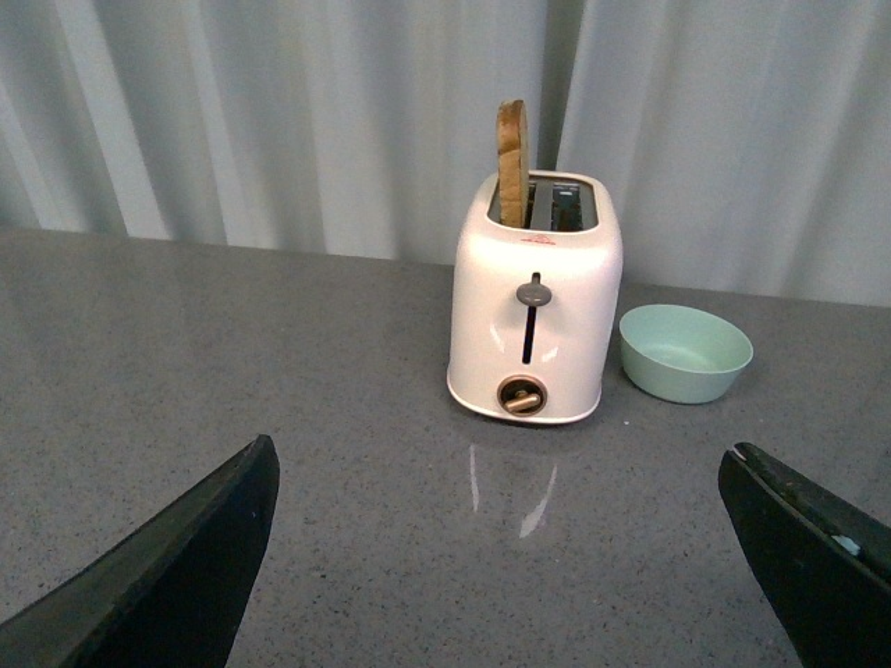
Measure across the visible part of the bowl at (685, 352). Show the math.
Physical size ≈ 11.5 cm
Edge pixels: (621, 353), (752, 353)
Apparent size = 752 - 621 = 131 px
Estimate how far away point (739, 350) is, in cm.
52.0
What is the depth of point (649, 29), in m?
0.561
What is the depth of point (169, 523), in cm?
7.5
